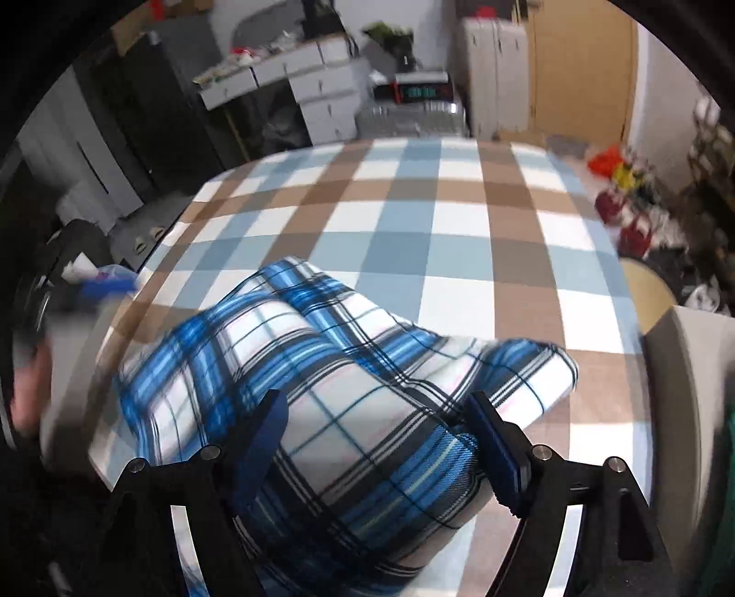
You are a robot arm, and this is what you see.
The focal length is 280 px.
**Question:** Quick sanity check: the point at (x=285, y=473) more than 6 cm out from the camera? Reply YES or NO.
**Answer:** YES.

**Question:** Is the distance from the camera to the point at (x=548, y=442) greater than the distance to the point at (x=229, y=138)? Reply YES or NO.
**Answer:** NO.

**Question:** Which one is more distant from the lens: the point at (x=234, y=170) or the point at (x=536, y=187)?
**Answer:** point at (x=234, y=170)

**Question:** Distance of the point at (x=415, y=321) from camera < 28 cm? Reply YES or NO.
**Answer:** YES.

**Question:** What's the depth to the point at (x=357, y=327), in cm? No need to be exact. Just the number.
**Answer:** 21

**Question:** What's the spatial distance between the point at (x=548, y=442) and the point at (x=357, y=327), in cm? No need to be exact. Just the number.
**Answer:** 16

